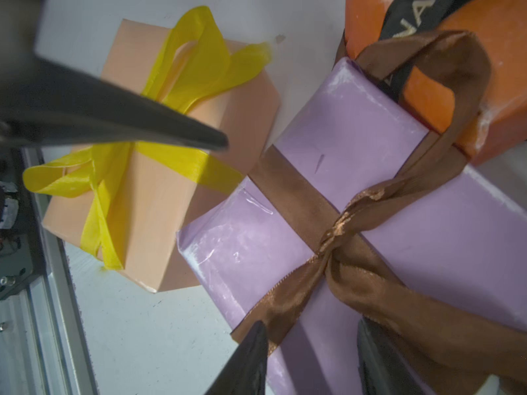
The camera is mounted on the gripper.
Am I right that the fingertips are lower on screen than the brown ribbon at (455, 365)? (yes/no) no
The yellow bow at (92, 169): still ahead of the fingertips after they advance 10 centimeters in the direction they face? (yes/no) no
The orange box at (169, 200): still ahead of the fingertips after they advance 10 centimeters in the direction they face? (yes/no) no
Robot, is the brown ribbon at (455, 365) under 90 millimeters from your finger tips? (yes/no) yes
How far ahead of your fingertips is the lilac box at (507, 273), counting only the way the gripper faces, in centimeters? 1.0 centimeters
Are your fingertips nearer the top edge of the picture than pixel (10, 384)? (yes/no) yes
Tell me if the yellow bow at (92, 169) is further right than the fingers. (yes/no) no
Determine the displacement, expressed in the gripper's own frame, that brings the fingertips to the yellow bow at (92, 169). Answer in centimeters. 14.0 centimeters to the left, 4.0 centimeters up and 8.2 centimeters forward
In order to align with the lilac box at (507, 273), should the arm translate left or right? right
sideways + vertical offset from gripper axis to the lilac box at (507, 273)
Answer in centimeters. 9.1 centimeters to the right and 2.1 centimeters up
